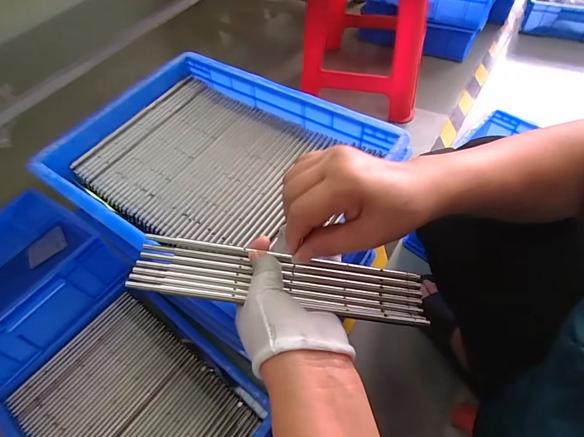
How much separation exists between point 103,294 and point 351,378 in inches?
23.46

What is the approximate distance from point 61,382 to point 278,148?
55.0 centimetres

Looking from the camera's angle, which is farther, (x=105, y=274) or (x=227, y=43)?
(x=227, y=43)

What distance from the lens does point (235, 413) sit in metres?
0.573

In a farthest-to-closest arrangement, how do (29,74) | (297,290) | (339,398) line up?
(29,74) > (297,290) > (339,398)

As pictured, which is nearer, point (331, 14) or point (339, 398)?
point (339, 398)

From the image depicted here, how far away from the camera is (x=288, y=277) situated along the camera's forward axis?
30.7 centimetres

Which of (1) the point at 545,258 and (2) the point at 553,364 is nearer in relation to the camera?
(2) the point at 553,364

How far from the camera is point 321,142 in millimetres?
499

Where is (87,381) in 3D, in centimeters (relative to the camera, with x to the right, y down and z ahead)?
(-35.8, 28.6, 60.3)

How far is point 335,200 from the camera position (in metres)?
0.237

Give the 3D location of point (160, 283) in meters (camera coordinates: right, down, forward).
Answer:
(-0.109, 0.054, 0.287)

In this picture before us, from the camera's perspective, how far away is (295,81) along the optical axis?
1.277 meters

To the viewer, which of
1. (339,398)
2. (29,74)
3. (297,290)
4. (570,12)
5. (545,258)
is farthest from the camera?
(29,74)

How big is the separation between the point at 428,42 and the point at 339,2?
325mm

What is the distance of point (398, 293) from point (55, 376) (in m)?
0.624

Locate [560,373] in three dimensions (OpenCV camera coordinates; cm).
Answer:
(16.6, 9.6, 21.2)

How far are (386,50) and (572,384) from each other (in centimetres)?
127.4

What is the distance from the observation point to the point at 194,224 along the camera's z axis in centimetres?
43.5

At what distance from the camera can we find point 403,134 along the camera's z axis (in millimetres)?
434

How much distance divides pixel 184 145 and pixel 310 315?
360 mm

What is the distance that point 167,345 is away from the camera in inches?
25.10

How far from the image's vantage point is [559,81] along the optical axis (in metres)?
1.903
